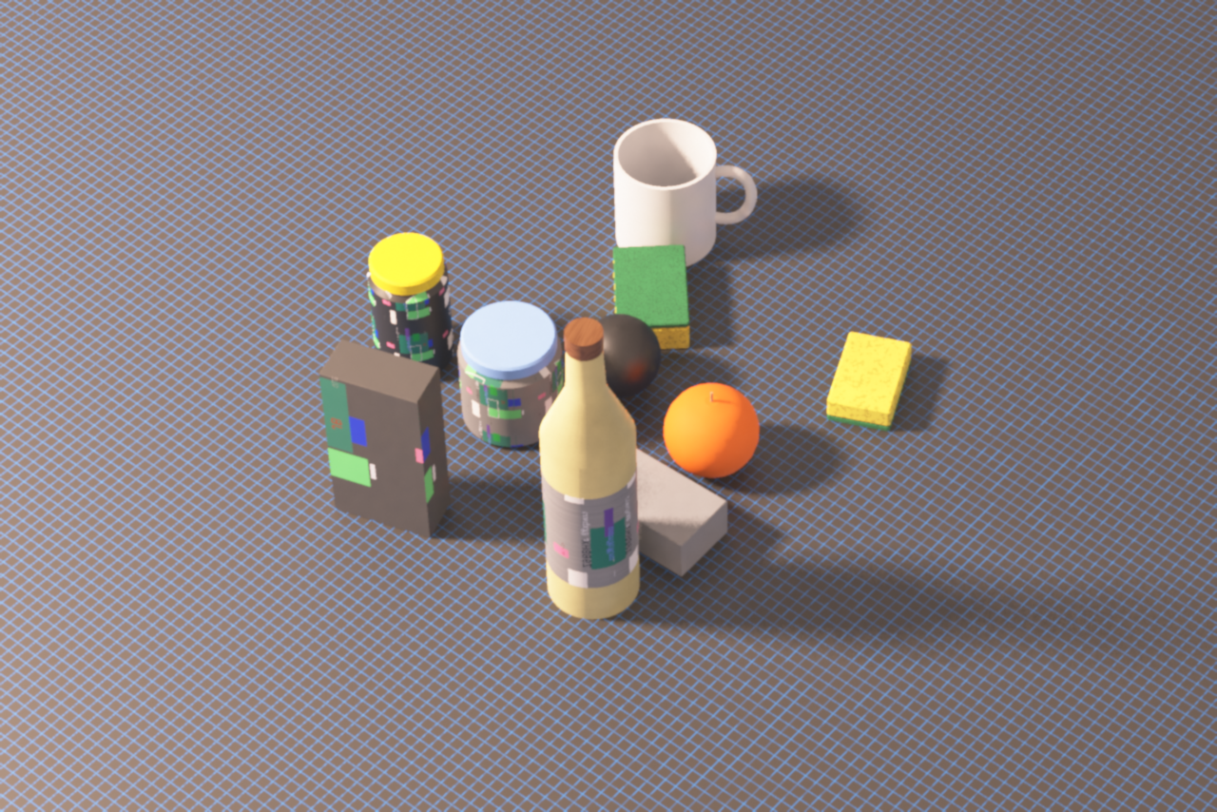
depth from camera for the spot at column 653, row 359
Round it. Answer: Looking through the camera, the spot at column 653, row 359 is about 3.0 m away.
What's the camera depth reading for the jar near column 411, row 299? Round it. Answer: The distance from the camera to the jar near column 411, row 299 is 3.0 m.
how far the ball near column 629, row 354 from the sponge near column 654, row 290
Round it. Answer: Between the ball near column 629, row 354 and the sponge near column 654, row 290, the distance is 0.1 m.
